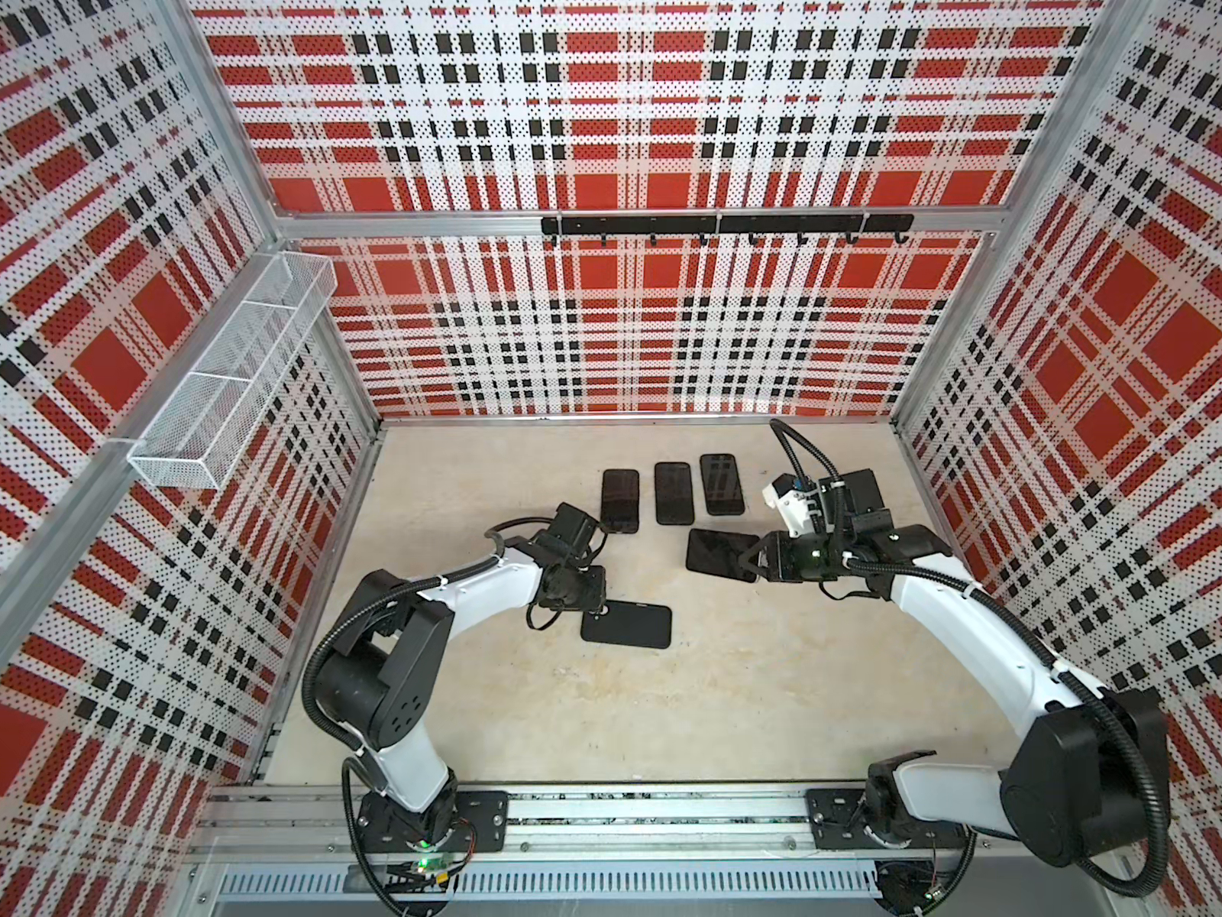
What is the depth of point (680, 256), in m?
0.99
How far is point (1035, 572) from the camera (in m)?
0.89
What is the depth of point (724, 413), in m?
1.28
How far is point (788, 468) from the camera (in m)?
0.75
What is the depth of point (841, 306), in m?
1.07
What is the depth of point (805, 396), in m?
1.25
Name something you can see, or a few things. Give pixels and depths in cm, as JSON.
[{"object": "black phone case", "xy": [674, 499], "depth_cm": 110.3}, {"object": "black hook rail", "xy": [552, 228], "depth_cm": 89.5}]
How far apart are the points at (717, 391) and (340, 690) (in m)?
0.98
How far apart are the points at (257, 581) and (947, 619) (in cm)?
94.8
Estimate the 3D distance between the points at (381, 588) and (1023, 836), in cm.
57.2
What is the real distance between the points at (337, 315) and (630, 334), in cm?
56.2
